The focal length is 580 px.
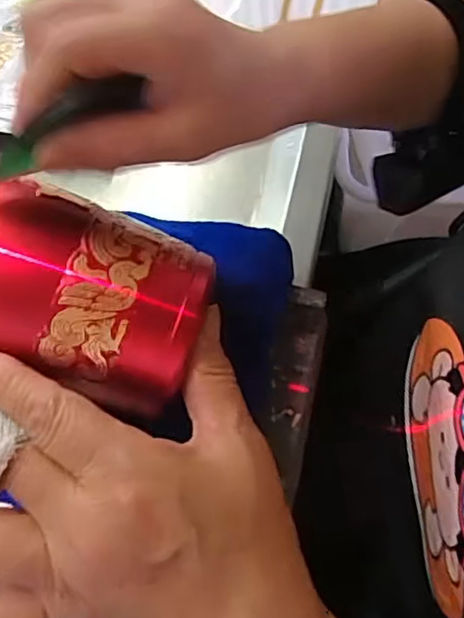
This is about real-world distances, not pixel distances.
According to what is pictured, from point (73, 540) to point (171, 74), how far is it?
16.6 cm

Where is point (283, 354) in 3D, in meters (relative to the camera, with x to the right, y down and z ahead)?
(0.026, 0.020, 0.321)

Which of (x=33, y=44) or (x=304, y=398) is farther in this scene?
(x=304, y=398)

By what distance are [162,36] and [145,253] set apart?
0.09 m

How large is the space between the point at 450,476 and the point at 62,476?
0.16 m

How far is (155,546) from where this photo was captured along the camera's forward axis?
0.707ft

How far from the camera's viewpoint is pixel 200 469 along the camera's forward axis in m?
0.23

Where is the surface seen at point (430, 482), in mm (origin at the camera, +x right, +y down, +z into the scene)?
(94, 78, 308)

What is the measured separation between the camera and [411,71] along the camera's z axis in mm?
260

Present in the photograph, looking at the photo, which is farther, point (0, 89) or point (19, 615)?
point (0, 89)

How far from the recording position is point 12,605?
0.23m

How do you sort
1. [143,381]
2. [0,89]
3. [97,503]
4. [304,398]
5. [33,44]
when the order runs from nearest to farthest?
[33,44], [97,503], [143,381], [304,398], [0,89]

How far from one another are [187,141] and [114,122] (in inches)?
1.17

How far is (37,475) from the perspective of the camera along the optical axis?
0.736 ft

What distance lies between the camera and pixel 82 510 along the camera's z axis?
0.713 ft

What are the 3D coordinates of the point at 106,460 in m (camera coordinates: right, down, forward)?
(-0.043, 0.048, 0.214)

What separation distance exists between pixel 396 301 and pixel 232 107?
18.6 cm

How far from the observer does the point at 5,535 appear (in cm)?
22.2

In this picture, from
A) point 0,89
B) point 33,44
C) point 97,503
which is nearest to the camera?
point 33,44

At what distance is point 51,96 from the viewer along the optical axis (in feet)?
0.63

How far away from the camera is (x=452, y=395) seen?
278 millimetres

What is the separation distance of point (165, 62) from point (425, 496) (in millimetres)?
243

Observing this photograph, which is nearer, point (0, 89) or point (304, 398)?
point (304, 398)
